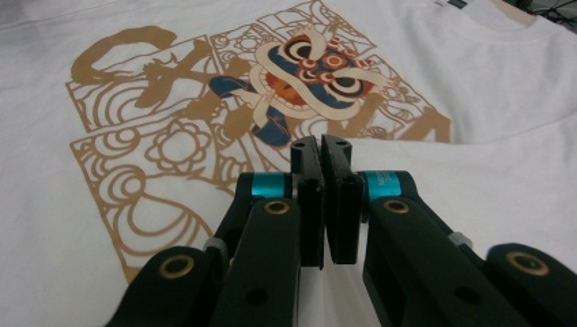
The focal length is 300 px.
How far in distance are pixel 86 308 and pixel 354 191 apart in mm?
133

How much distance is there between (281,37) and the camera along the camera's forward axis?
0.250m

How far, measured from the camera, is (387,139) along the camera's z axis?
0.194 meters

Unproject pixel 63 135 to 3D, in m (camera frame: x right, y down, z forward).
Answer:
(-0.138, -0.017, 0.180)

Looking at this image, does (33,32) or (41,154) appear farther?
(33,32)

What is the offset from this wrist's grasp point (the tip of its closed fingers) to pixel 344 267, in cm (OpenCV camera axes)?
(2.0, 4.6, 3.6)

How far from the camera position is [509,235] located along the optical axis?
16.2 centimetres

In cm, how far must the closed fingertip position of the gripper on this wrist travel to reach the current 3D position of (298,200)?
3.2

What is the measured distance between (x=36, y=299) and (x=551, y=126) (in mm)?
324

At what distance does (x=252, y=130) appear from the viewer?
0.193m

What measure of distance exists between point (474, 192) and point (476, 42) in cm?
16.7

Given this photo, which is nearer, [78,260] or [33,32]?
[78,260]

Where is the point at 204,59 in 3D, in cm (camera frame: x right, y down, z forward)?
(-6.4, -8.0, 22.8)

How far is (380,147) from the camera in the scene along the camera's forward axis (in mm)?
189

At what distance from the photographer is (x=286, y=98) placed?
210 mm

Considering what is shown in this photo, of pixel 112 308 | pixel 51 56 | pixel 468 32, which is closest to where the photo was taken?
pixel 112 308

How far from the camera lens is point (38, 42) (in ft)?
0.735

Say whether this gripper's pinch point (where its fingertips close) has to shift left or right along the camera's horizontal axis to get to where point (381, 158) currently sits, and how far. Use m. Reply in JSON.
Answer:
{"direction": "right", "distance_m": 0.049}

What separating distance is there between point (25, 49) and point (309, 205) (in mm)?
263

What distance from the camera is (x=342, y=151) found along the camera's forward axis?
0.096 metres

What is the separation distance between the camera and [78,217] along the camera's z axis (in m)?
0.153

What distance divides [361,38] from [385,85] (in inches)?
2.32

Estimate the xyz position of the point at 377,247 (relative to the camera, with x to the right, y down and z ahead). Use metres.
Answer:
(0.021, 0.020, 0.069)

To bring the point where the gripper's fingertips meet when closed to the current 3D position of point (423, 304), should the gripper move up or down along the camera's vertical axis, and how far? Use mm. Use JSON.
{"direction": "down", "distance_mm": 17}

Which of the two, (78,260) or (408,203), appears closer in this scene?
(408,203)

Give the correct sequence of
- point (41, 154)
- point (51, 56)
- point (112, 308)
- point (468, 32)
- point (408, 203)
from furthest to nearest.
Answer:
point (468, 32), point (51, 56), point (41, 154), point (112, 308), point (408, 203)

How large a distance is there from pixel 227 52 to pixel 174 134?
8.7 cm
